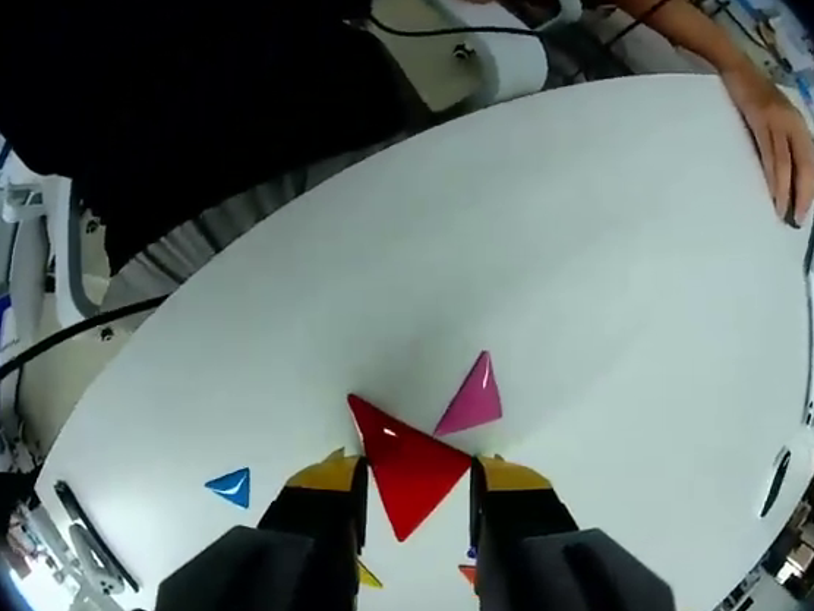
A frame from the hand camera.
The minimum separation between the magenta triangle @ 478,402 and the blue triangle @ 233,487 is 95 mm.
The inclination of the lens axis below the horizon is 87 degrees.
